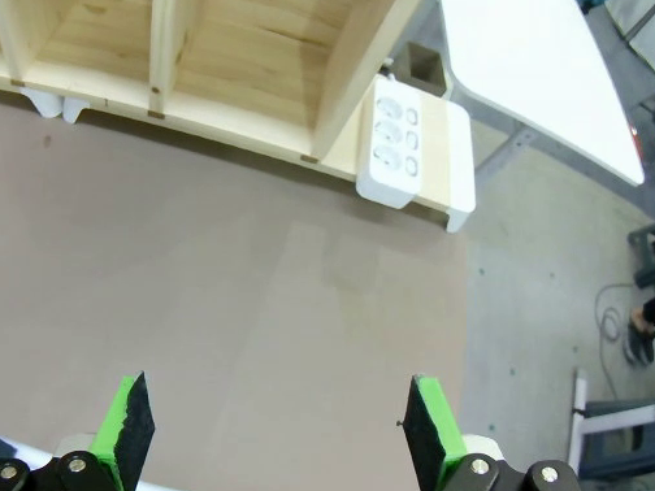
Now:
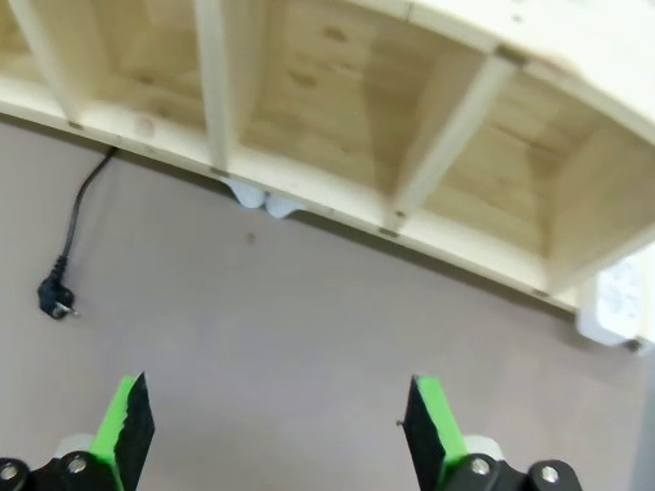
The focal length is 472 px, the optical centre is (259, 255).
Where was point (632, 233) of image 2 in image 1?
[357, 64]
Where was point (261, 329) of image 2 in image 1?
[53, 211]
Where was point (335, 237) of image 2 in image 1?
[121, 133]
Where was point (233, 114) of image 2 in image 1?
[19, 27]
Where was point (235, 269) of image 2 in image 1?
[34, 165]
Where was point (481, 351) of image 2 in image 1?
[262, 221]
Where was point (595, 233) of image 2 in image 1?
[340, 84]
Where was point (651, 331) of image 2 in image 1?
[454, 197]
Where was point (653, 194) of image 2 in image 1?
[369, 25]
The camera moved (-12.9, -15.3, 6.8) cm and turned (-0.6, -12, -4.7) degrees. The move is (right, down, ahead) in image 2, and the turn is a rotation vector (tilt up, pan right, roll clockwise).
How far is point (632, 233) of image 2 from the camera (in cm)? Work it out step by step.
Match in image 1: (357, 64)
Lens distortion: too large to triangulate
Depth: about 31.4 cm
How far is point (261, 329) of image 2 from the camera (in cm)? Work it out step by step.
Match in image 1: (53, 211)
Lens distortion: too large to triangulate
Depth: about 50.0 cm
